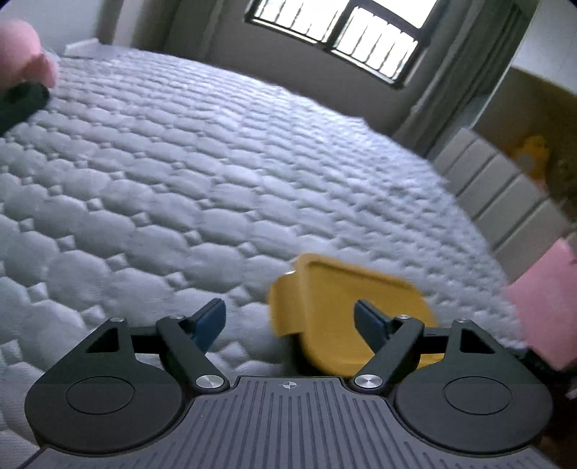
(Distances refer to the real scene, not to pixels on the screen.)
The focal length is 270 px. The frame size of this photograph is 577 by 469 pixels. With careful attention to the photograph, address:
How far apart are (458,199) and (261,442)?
4.493 ft

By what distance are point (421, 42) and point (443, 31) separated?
229 mm

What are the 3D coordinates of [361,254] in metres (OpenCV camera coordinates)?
(0.122, 0.028, 0.441)

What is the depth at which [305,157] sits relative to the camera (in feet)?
2.04

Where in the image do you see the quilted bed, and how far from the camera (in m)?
(216, 173), 0.435 m

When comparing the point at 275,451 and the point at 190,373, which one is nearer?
the point at 275,451

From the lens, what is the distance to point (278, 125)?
2.373 ft

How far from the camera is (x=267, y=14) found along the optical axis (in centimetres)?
149.7

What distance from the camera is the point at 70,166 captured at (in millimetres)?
298

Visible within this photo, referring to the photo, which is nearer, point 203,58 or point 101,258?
point 101,258

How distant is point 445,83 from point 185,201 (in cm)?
213.9

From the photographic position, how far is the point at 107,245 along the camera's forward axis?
252mm

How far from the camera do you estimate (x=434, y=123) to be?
1.81 m

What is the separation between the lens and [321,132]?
2.731ft

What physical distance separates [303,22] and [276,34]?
24.5 centimetres

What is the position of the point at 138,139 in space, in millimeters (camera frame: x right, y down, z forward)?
(-273, -179, 413)

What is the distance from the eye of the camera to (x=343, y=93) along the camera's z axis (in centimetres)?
182.4

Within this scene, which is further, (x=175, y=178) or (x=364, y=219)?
(x=364, y=219)
